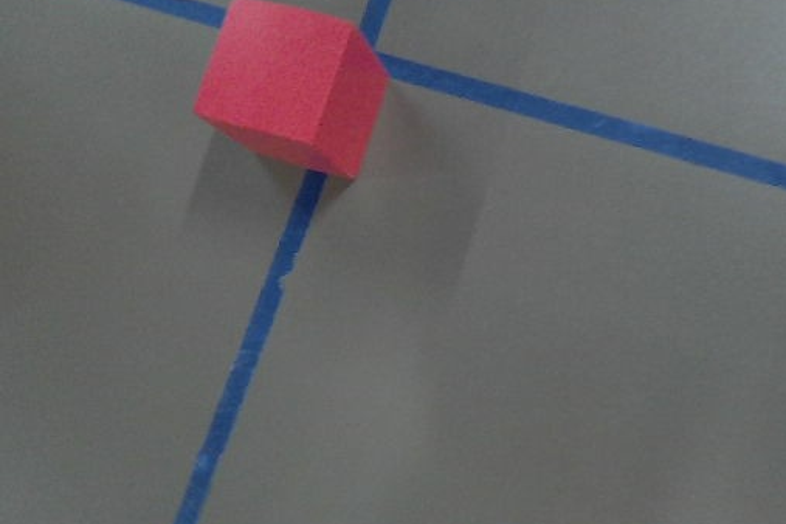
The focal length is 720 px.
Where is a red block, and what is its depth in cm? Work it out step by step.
Position in the image: (295, 81)
Opposite edges: (211, 58), (377, 110)
Apparent size = √((377 − 211)² + (110 − 58)²) = 174 px
Real size ≈ 6.9 cm
Distance from the camera = focal length × real size ÷ apparent size = 720 × 6.9 ÷ 174 = 28.6 cm
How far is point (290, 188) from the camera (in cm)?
31.9
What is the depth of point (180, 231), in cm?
32.3
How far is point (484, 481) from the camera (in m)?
0.289
